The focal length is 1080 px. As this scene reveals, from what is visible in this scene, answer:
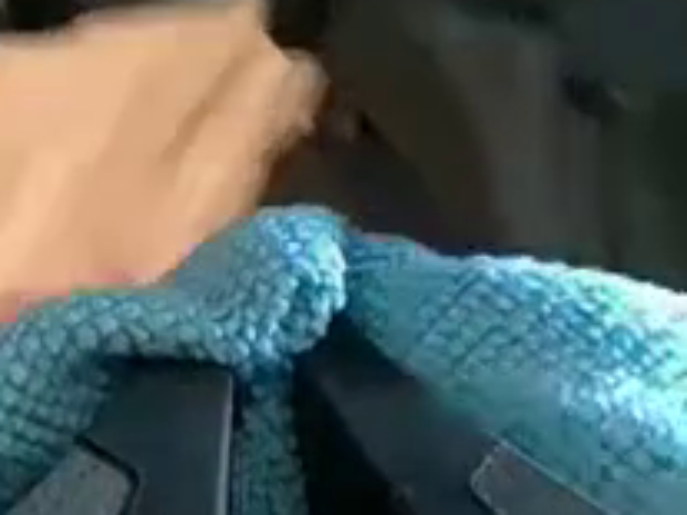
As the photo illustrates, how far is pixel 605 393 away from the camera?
0.086 meters

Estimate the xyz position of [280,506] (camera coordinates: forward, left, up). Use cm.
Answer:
(8.4, 0.5, -1.9)

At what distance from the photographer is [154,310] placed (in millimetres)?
87

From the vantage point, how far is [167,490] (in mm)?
69

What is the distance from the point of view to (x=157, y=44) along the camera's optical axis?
366 mm

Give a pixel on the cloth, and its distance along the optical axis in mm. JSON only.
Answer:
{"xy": [572, 423], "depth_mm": 85}

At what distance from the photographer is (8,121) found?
336 mm

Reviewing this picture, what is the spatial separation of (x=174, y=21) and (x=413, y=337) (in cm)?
30.3

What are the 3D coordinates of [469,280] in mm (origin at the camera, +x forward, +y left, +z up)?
(91, -10, -2)

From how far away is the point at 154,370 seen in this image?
86 millimetres

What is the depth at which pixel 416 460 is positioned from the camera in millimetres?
76

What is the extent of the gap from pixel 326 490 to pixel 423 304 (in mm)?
19

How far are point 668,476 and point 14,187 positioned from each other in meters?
0.276

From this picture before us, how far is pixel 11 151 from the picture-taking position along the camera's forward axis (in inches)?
13.05
